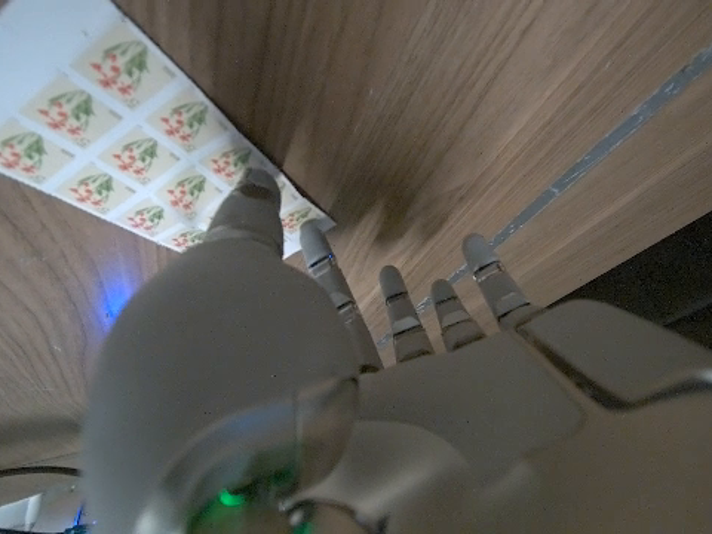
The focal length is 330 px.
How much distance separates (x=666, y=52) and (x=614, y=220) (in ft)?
0.58

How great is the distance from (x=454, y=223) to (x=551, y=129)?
2.98 inches

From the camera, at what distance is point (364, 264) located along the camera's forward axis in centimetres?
24.4

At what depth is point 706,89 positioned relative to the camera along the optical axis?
0.602 ft

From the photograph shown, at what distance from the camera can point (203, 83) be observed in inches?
4.55

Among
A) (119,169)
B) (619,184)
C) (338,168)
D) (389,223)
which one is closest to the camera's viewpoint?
(119,169)

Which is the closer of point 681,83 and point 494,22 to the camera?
point 494,22

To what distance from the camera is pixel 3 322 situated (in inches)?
7.48

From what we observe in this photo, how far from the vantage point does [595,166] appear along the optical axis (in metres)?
0.22

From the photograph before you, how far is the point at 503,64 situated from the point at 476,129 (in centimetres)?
3.0

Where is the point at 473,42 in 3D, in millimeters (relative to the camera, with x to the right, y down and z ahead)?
(46, -79, 127)

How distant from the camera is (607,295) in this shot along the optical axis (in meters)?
0.44

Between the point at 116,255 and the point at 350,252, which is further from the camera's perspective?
the point at 350,252

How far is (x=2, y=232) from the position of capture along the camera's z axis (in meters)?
0.14

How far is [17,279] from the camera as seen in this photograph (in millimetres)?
167

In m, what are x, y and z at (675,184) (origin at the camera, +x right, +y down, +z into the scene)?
(0.271, -0.064, 0.270)

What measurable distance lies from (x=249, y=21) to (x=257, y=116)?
0.03 meters

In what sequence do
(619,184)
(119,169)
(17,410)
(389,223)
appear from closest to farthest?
(119,169) → (389,223) → (619,184) → (17,410)

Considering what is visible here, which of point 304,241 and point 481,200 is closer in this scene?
point 304,241

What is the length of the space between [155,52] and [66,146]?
48mm

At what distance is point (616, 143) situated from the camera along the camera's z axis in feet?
0.67

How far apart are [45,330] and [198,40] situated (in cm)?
19.8

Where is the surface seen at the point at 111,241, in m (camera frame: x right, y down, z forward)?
(-0.115, -0.011, 0.162)
